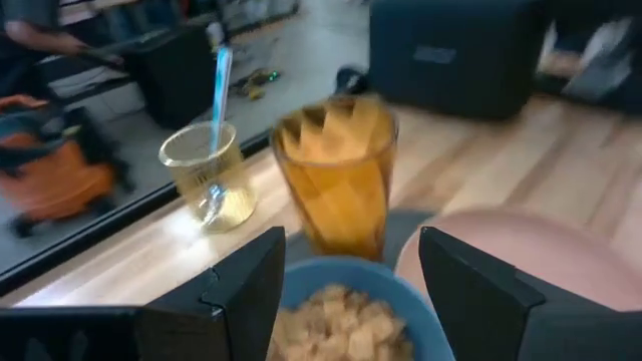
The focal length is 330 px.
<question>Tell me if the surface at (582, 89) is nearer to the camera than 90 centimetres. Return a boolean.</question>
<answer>true</answer>
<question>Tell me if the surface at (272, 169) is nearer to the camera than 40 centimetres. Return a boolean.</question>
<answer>false</answer>
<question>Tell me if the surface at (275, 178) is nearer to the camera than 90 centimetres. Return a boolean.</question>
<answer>true</answer>
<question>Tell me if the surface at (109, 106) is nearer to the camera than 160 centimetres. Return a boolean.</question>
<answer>false</answer>
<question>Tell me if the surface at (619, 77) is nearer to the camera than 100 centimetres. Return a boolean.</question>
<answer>true</answer>
